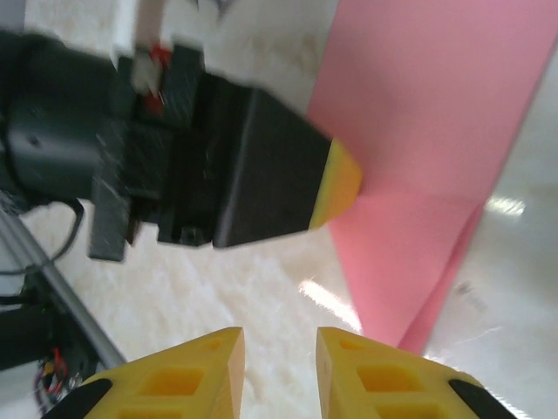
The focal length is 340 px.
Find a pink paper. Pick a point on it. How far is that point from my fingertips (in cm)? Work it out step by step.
Where the fingertips would meet: pixel (281, 342), depth ~ 9.3 cm
Pink paper: pixel (425, 85), depth ~ 14.3 cm
Ahead = object depth - fingertip depth = 14.3 - 9.3 = 5.0 cm
Right of the fingertips ~ 6.1 cm
Down from the fingertips ~ -8.9 cm
Straight-line distance = sqrt(ahead**2 + right**2 + down**2) = sqrt(5.0**2 + 6.1**2 + (-8.9)**2) = 11.9 cm
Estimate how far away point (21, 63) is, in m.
0.096
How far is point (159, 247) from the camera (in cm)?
26.3
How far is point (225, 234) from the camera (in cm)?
11.3
